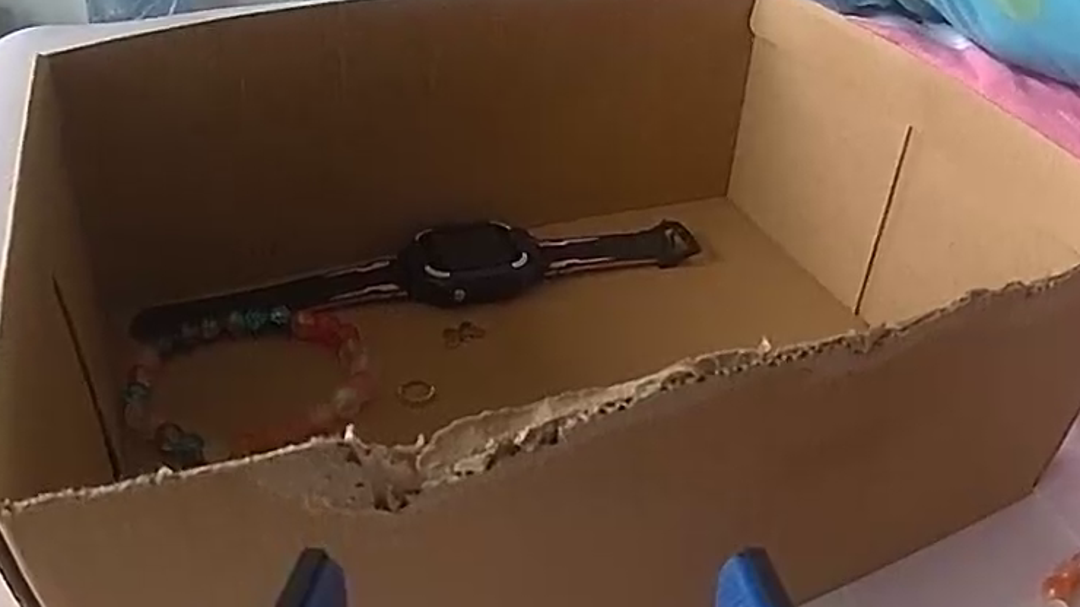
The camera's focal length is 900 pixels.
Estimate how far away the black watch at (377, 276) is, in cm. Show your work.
Actual span ≈ 23.1 cm
Endpoints: (142, 310), (691, 232)
Span in the image = √((691 - 142)² + (310 - 232)²) = 555 px
Depth = focal length · actual span / span in the image = 900 · 23.1 / 555 = 37.5 cm
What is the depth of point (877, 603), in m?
0.247
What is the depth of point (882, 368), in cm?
17.7
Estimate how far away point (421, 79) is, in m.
0.327
